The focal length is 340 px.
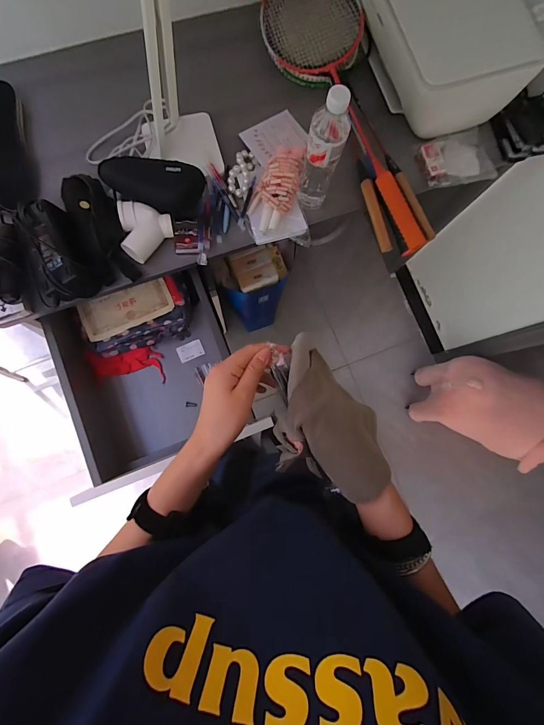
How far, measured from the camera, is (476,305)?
3.959ft

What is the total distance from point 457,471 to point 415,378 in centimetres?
43.2

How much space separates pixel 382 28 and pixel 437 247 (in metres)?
0.76

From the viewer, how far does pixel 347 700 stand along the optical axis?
0.19 meters

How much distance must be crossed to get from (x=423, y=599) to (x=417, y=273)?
4.335 ft

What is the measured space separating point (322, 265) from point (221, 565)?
1.34m

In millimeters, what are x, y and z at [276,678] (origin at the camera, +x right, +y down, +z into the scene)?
(2, 191, 205)

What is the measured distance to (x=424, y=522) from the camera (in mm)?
1480

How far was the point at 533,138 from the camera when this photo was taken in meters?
0.75

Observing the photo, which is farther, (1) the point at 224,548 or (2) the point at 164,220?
(2) the point at 164,220

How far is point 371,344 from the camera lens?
1.48 m

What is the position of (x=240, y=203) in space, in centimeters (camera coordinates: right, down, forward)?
(-6.4, -31.7, 67.8)

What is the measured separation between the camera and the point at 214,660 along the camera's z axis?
212 millimetres

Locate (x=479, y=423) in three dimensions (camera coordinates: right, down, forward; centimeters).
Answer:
(72.2, 21.3, 118.2)

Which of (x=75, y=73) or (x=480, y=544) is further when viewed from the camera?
(x=480, y=544)

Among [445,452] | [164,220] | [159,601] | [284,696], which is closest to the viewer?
[284,696]

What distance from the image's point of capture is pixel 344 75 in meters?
0.74

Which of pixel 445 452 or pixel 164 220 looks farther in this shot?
pixel 445 452

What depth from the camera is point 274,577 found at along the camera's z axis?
0.27 meters

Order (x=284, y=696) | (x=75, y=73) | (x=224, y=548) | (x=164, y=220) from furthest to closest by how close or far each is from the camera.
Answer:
(x=75, y=73) → (x=164, y=220) → (x=224, y=548) → (x=284, y=696)

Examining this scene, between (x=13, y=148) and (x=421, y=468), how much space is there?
1.64 metres

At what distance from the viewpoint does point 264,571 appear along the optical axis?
0.27 meters

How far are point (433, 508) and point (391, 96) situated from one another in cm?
148.1
